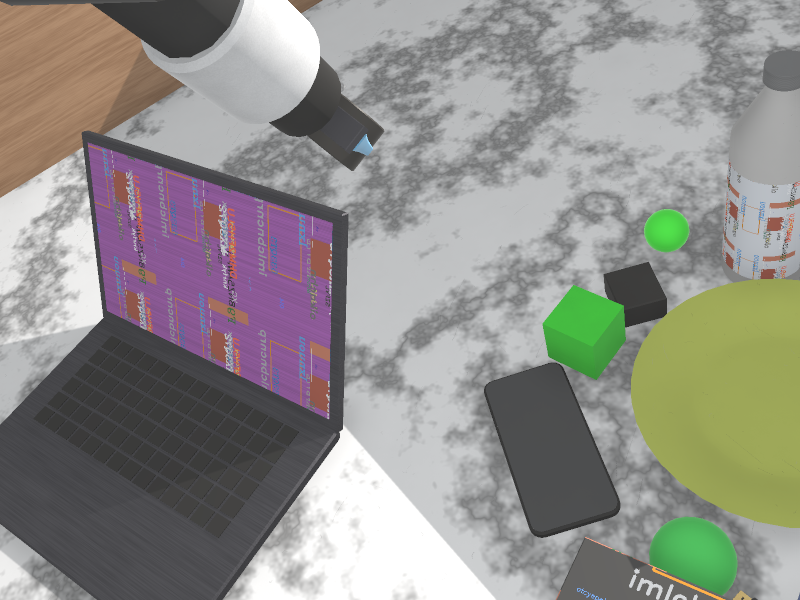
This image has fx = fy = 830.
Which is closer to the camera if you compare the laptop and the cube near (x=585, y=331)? The cube.
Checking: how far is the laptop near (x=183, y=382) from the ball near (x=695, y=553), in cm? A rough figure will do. 49 cm.
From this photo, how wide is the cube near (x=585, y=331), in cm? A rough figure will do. 7 cm.
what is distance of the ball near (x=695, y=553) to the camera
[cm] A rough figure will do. 54 cm.
